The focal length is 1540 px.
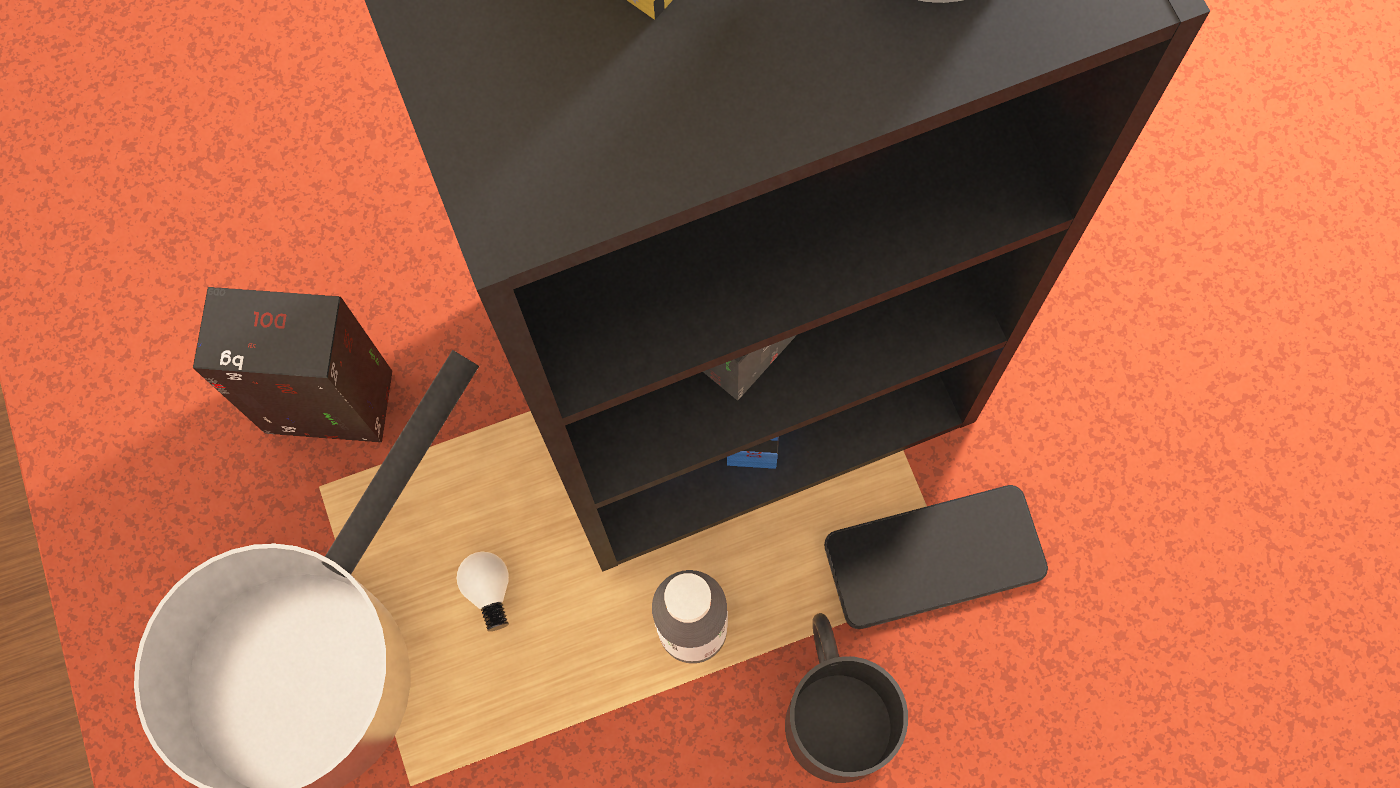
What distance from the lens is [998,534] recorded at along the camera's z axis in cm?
114.0

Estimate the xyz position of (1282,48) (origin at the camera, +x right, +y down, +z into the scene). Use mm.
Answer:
(477, -283, 1261)

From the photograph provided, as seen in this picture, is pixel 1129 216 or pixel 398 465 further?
pixel 1129 216

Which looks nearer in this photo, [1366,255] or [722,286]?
[722,286]

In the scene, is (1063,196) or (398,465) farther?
(398,465)

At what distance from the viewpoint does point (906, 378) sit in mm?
968

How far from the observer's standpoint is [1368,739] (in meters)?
1.103

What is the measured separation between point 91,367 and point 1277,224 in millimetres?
938

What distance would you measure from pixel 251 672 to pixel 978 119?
2.193 feet

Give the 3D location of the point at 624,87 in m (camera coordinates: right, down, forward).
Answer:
(-0.029, -0.119, 0.597)

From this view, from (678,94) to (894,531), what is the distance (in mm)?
608

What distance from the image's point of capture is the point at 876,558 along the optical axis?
3.728 feet

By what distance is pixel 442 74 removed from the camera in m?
0.600

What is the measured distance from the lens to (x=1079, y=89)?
0.718 m

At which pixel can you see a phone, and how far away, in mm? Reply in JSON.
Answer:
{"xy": [935, 556], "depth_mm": 1136}

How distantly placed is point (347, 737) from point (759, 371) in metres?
0.420

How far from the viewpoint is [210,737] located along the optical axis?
3.648 ft

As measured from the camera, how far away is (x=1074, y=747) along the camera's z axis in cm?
110.5

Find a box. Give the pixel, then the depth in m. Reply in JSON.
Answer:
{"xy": [294, 363], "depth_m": 1.021}
